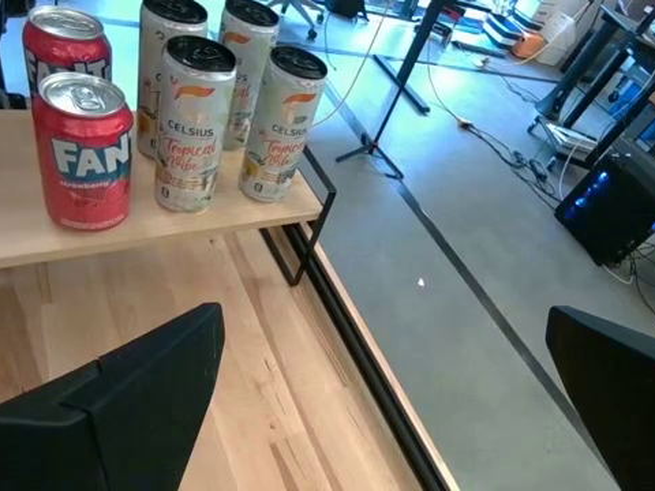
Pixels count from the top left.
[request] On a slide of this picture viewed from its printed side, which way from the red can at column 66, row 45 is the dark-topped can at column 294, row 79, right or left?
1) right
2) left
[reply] 1
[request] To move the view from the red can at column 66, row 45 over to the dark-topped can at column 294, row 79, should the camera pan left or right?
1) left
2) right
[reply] 2
